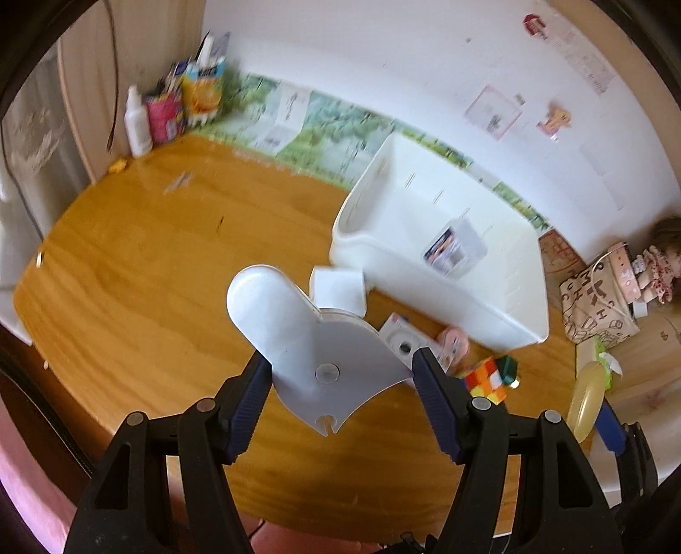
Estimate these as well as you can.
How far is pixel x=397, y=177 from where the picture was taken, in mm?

Depth: 418 mm.

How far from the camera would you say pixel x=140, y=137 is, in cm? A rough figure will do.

The camera is 28 cm from pixel x=140, y=137.

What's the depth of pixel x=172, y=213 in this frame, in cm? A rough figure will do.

About 29 cm.

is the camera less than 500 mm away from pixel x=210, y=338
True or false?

true

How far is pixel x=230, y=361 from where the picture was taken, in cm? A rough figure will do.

23 cm, roughly.

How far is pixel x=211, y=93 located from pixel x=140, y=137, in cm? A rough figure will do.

I'd say 14 cm.

